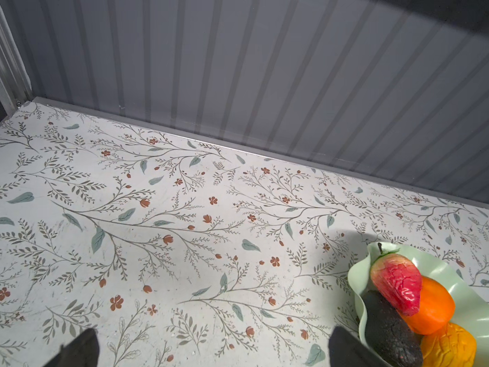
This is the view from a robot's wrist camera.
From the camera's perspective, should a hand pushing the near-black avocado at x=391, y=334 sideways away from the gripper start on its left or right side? left
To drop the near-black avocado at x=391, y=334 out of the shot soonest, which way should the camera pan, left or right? left
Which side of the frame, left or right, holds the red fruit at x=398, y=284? right
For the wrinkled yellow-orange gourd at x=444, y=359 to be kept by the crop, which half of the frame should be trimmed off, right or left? left
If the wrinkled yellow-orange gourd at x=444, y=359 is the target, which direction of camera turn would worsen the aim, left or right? left
